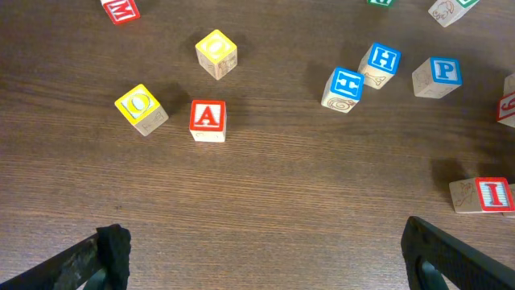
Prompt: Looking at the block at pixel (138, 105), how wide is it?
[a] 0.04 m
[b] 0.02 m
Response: a

